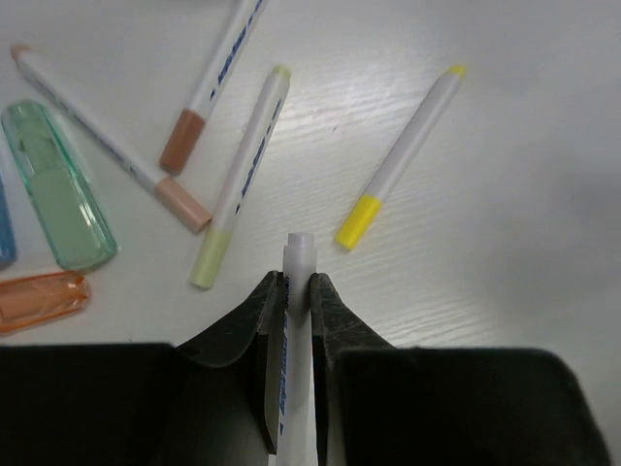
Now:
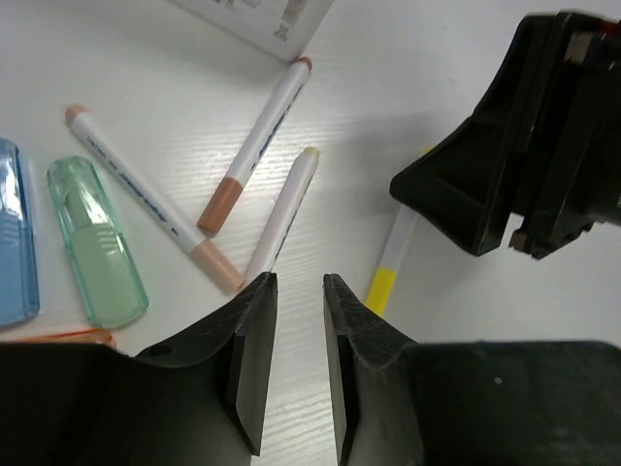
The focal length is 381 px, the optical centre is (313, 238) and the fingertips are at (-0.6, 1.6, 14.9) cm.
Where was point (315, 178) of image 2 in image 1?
[288, 101]
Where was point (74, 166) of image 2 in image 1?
[26, 111]
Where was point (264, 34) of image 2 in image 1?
out of view
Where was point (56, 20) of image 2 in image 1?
out of view
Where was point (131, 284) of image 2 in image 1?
[94, 227]
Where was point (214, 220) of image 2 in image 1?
[174, 156]
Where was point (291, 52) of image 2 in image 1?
out of view
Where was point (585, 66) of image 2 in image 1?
out of view
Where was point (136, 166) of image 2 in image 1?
[88, 105]
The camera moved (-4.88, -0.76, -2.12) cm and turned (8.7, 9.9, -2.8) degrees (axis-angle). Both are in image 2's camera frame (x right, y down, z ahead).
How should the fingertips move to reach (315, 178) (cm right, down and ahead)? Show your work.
Same point in image 1: (288, 101)
Lens distortion: small
Without the rotation = (288, 101) rotated by (-8.7, -9.9, 2.8) degrees = (228, 158)
Disparity in x = 228 - 315 = -87 px
Pixels from centre = 228 - 313 = -85 px
Depth = (focal length · move right - pixels from centre · move ahead) / disparity = (381 · (-4.88) - (-85) · (-2.12)) / (-87) = (-1859.28 - 180.2) / (-87) = -2039.48 / (-87) = 23.4 cm
Right of the camera = (x - centre x) · depth / focal length = (315 - 313) · 23.4 / 381 = 0.1 cm
Down from the camera = (y - centre y) · depth / focal length = (178 - 238) · 23.4 / 381 = -3.7 cm
Offset = (right, down, depth) - fingertips = (0.1, -3.7, 23.4) - (-0.6, 1.6, 14.9) = (0.7, -5.3, 8.5) cm
Would the fingertips close on that exact spot? no
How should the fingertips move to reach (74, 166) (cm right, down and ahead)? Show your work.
Same point in image 1: (26, 111)
Lens distortion: small
Without the rotation = (26, 111) rotated by (-8.7, -9.9, 2.8) degrees = (-70, 141)
Disparity in x = -70 - 74 = -144 px
Pixels from centre = -70 - 313 = -383 px
Depth = (focal length · move right - pixels from centre · move ahead) / disparity = (381 · (-4.88) - (-383) · (-2.12)) / (-144) = (-1859.28 - 811.96) / (-144) = -2671.24 / (-144) = 18.6 cm
Right of the camera ≈ -11.9 cm
Down from the camera ≈ -3.5 cm
Offset = (right, down, depth) - fingertips = (-11.9, -3.5, 18.6) - (-0.6, 1.6, 14.9) = (-11.3, -5.1, 3.7) cm
Would the fingertips close on that exact spot? no
